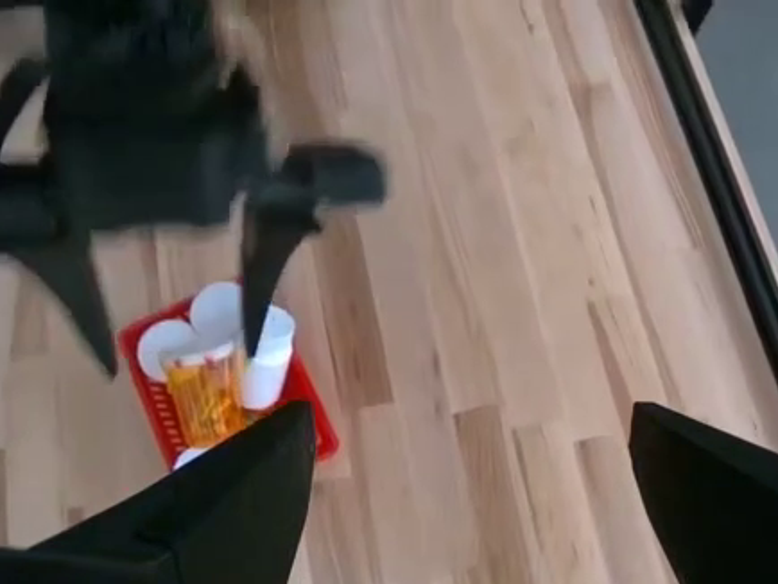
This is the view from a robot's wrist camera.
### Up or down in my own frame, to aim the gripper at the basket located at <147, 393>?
down

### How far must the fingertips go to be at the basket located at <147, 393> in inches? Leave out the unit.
15.3

